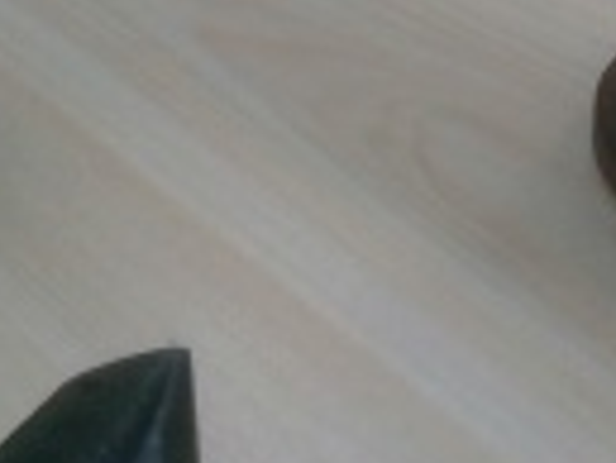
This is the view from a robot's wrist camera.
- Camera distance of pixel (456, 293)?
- 245 millimetres.
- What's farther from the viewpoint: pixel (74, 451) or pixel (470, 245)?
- Pixel (470, 245).
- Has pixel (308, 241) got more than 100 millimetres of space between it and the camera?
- Yes.
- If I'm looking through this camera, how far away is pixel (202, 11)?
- 360 millimetres.
